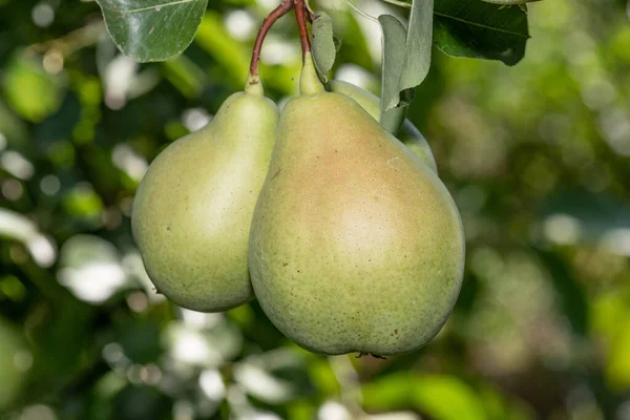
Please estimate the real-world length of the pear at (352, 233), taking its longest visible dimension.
I make the pear at (352, 233) about 10.3 centimetres.
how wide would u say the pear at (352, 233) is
Around 7.2 centimetres across.
